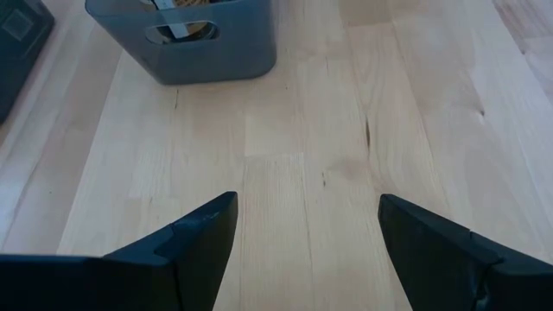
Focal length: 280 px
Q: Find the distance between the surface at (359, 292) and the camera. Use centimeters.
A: 16.8
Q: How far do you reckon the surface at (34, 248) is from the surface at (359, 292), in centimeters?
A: 23.4
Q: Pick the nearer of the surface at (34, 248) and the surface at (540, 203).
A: surface at (540, 203)
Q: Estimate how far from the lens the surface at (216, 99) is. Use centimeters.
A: 24.9
